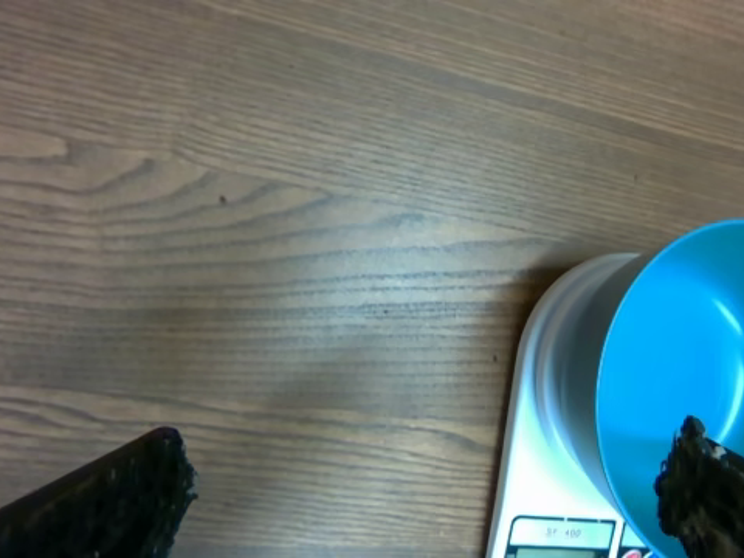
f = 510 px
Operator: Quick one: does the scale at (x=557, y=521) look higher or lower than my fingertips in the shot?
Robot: lower
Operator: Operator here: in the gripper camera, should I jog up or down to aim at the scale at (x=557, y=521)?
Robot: down
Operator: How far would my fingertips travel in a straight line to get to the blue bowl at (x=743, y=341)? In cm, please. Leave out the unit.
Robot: 27.1
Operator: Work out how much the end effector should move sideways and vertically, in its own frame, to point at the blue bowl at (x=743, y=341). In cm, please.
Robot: right 18.1 and down 9.1
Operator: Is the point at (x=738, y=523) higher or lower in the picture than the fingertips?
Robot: lower
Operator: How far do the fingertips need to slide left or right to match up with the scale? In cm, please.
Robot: right 6.9
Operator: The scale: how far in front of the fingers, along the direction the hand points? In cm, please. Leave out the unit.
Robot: 12.6
